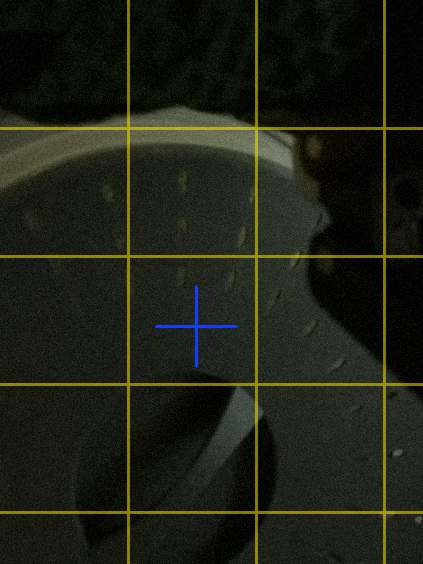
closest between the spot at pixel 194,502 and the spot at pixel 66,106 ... The spot at pixel 66,106.
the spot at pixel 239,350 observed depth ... 25 cm.
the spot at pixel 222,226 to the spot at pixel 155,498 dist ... 9 cm.
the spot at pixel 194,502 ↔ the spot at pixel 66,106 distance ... 17 cm.
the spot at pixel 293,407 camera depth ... 26 cm.
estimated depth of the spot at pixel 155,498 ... 25 cm.
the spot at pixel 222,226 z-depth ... 24 cm.
